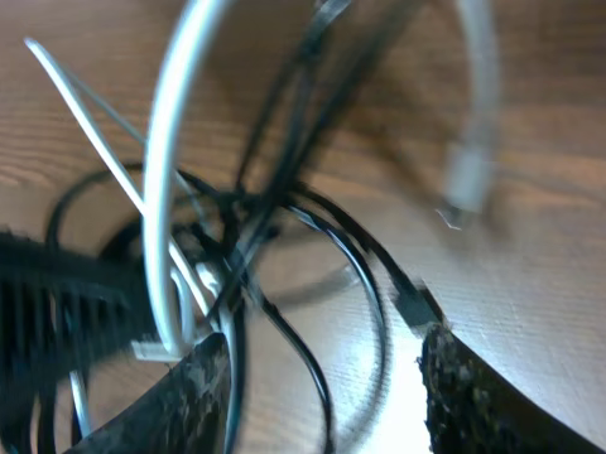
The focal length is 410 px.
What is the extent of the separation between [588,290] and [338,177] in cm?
15.0

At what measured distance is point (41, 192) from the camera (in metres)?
0.422

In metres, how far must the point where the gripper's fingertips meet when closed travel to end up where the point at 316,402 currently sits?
0.204

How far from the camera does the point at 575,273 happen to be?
0.202 m

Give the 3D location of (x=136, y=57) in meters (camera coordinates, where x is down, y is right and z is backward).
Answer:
(-0.142, -0.138, -0.344)

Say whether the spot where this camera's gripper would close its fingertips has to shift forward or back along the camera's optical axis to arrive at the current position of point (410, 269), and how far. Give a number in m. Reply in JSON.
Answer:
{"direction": "forward", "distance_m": 0.148}

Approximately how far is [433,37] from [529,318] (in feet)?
0.538

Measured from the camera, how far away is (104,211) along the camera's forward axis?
376 millimetres

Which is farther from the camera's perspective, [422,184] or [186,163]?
[186,163]

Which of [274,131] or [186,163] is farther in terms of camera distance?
[186,163]

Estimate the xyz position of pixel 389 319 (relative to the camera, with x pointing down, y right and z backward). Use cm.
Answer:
(5.7, 5.3, -25.1)

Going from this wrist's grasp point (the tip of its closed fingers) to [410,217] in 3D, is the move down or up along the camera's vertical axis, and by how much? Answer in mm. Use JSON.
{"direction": "up", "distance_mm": 40}

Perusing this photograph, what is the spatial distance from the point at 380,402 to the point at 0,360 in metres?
0.209

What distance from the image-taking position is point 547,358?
0.210m

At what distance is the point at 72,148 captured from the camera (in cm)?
39.3

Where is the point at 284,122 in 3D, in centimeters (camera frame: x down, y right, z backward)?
(-7.1, -1.2, -27.9)

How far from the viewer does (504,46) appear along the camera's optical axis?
0.212m

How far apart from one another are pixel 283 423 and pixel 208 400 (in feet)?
0.779

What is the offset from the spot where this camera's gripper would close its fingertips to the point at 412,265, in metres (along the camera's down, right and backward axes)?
(-0.011, 0.062, -0.148)

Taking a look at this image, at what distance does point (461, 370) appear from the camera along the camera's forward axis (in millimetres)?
71

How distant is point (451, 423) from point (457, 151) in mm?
190

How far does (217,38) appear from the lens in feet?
0.992

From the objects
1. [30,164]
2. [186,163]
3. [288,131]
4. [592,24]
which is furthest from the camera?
[30,164]

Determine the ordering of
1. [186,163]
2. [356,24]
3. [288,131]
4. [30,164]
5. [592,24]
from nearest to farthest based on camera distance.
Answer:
[592,24]
[356,24]
[288,131]
[186,163]
[30,164]

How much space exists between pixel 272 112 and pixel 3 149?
13.71 inches

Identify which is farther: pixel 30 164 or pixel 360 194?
pixel 30 164

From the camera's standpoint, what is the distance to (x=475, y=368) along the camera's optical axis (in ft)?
0.229
